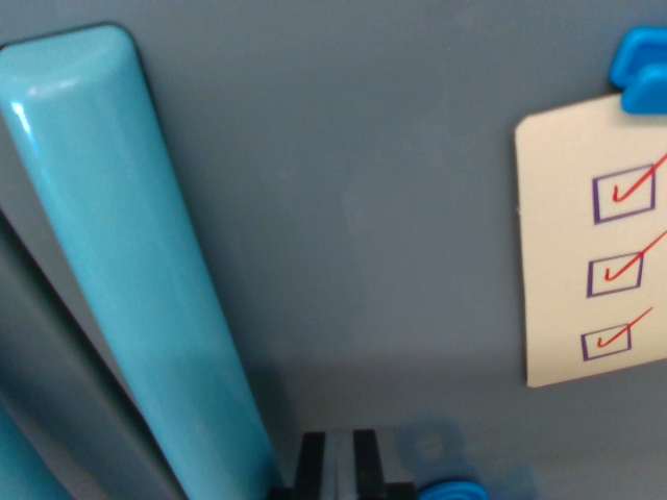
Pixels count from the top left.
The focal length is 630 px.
1. Quick sanity check: the flat grey-blue fridge door at (365, 239) more than 6 centimetres out from the camera? Write 1 for yes and 0 for no.
1
2. How far back from the lens is the blue clip at (641, 67) in cm?
Roughly 11.4 centimetres
3. Hey, which is nearer the camera, point (30, 196) or point (489, 413)?
Point (30, 196)
